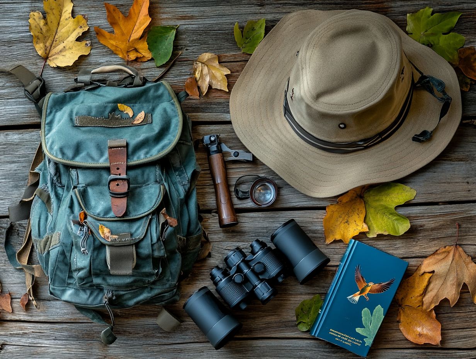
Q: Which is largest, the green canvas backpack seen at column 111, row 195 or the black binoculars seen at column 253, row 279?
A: the green canvas backpack
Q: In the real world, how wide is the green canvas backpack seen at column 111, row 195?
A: roughly 283 millimeters
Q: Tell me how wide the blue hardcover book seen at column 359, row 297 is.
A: roughly 97 millimeters
